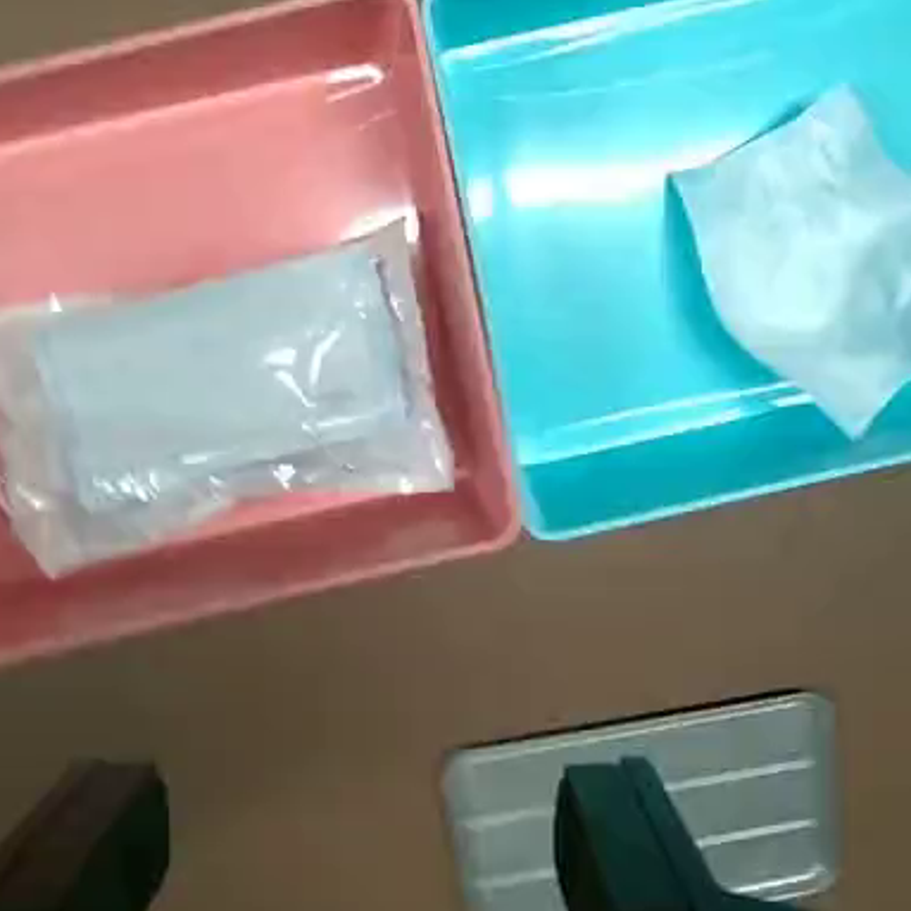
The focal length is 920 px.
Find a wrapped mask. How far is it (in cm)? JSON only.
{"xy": [203, 403], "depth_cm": 46.3}
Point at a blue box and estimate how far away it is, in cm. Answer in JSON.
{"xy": [750, 455], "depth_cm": 46.7}
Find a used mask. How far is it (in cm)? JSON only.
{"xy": [824, 255], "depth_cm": 47.3}
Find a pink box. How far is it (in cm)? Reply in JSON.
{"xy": [170, 602], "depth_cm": 43.5}
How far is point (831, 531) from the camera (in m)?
0.536
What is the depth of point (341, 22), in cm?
39.5
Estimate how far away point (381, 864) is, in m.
0.575
